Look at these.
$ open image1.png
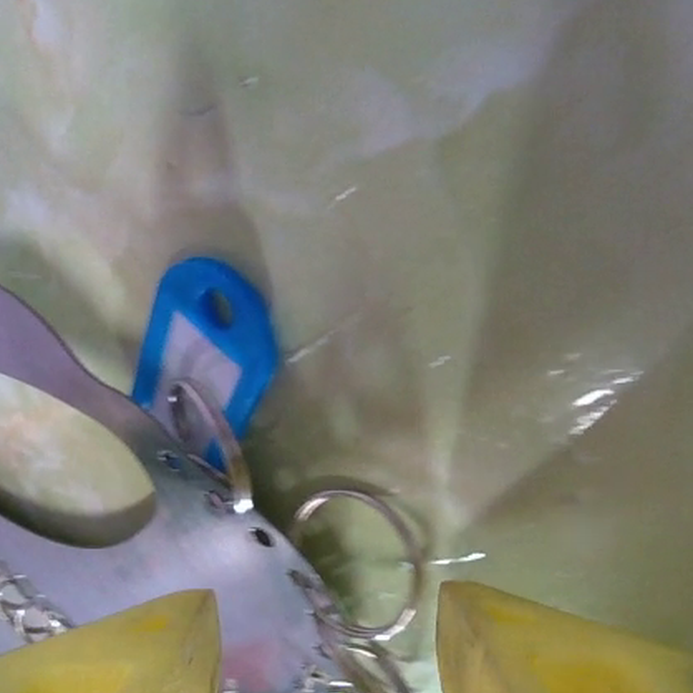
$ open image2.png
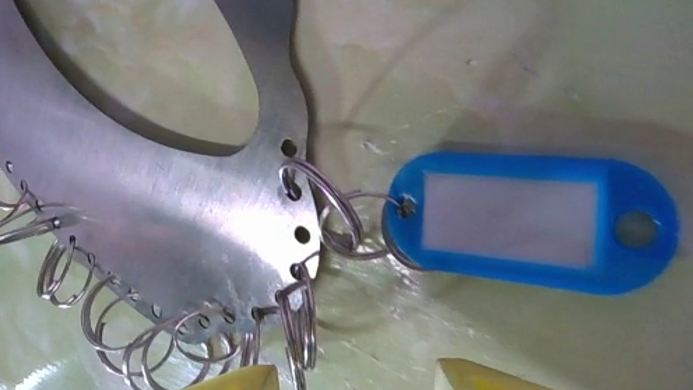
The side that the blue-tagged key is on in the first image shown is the left.
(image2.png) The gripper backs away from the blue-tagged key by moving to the left.
